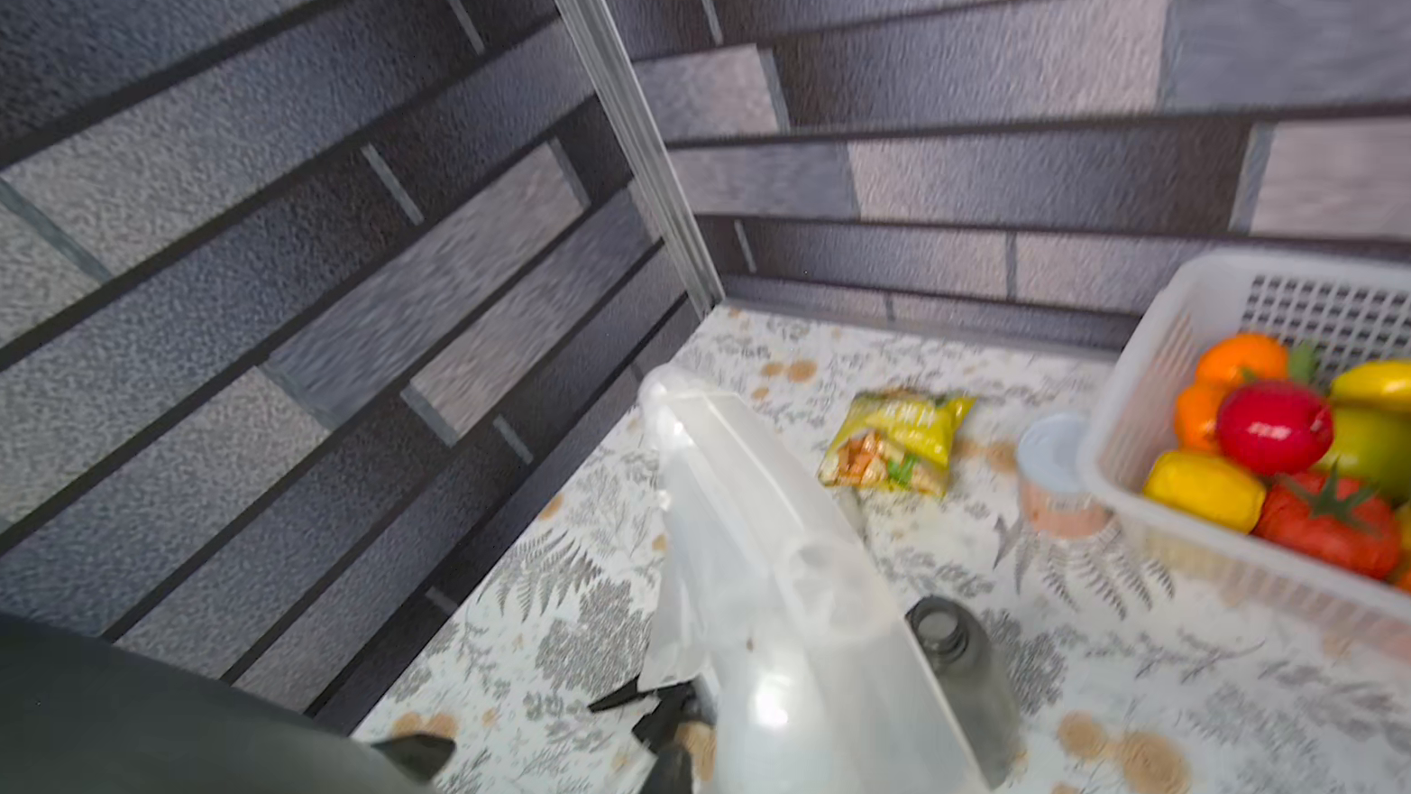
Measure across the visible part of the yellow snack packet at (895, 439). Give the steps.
True size ≈ 9.7 cm
Opposite edges: (891, 489), (901, 389)
Size in the image = √((901 - 891)² + (489 - 389)²) = 100 px
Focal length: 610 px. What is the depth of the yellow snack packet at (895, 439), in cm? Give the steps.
Depth = focal length × true size / size in the image = 610 × 9.7 / 100 = 59.2 cm
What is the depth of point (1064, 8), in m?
0.459
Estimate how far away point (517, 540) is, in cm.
67.8
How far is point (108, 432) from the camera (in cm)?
44.2
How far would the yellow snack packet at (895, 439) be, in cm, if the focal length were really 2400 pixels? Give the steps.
Depth = focal length × true size / size in the image = 2400 × 9.7 / 100 = 232.8 cm
